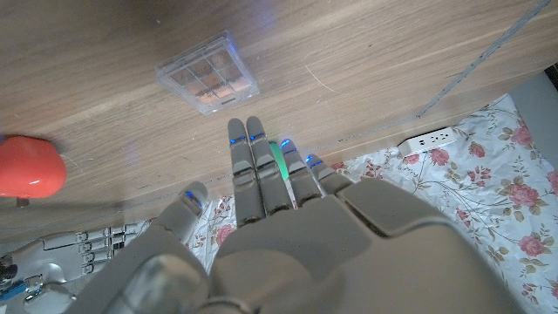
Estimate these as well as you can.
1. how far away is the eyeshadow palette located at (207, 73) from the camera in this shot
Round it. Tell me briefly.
7 inches, roughly.
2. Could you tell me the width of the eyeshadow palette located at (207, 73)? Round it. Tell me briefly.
Maybe 3 inches.
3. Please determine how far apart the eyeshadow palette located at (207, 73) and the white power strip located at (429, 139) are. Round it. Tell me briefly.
My estimate is 29 inches.
